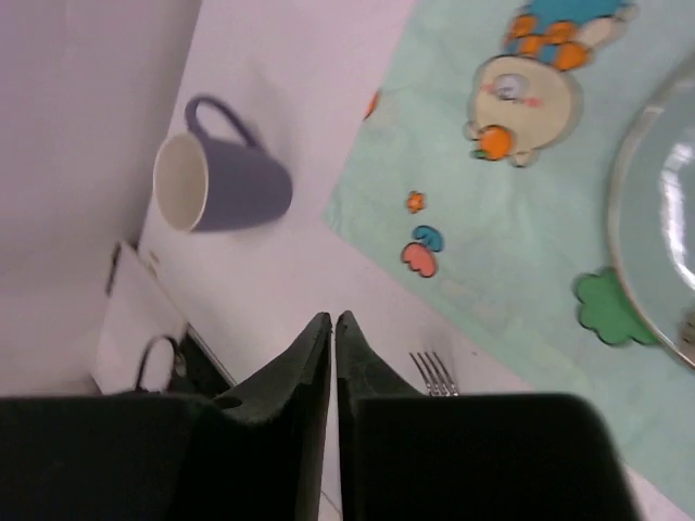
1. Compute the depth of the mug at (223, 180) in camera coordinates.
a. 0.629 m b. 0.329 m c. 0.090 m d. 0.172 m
b
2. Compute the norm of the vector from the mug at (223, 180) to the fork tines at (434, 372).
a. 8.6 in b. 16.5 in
a
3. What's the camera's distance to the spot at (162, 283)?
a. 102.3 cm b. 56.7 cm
b
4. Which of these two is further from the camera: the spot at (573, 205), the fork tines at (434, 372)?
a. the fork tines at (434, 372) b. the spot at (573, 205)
a
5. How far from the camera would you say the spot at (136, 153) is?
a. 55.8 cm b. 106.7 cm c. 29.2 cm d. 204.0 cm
a
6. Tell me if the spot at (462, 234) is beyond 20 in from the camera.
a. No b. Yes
a
